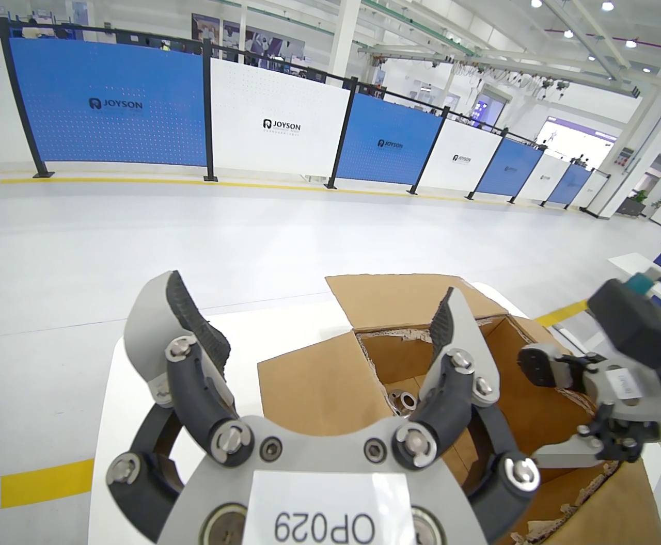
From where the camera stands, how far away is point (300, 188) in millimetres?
2963

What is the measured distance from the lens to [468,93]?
5.915 meters

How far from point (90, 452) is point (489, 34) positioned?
8.775 meters

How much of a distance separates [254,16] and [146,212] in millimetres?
4849

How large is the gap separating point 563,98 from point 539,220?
3.826 metres

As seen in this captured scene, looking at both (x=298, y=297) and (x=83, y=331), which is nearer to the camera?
(x=83, y=331)

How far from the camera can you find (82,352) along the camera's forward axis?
953 millimetres

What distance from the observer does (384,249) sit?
223.4cm

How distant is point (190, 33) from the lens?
12.795 ft

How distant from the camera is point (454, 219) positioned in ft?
10.731

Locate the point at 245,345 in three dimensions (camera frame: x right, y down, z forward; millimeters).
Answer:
(-137, 121, 449)

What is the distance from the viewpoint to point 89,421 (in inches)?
31.25

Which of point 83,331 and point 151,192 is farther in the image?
point 151,192

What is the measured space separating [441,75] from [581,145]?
364.0 cm

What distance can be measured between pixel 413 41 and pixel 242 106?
5.661 m

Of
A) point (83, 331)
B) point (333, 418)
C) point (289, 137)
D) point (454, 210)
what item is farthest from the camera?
point (454, 210)

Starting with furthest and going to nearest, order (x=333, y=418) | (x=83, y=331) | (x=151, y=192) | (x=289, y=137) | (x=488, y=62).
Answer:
1. (x=488, y=62)
2. (x=289, y=137)
3. (x=151, y=192)
4. (x=83, y=331)
5. (x=333, y=418)

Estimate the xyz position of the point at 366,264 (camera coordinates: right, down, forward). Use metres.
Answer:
(0.364, -0.114, 1.953)

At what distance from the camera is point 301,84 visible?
7.609 ft

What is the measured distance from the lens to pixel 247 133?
2412 mm

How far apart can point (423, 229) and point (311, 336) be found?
104.83 inches

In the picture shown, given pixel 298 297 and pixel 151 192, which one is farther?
pixel 151 192

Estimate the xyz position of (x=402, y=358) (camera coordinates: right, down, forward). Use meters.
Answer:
(0.128, 0.126, 0.388)
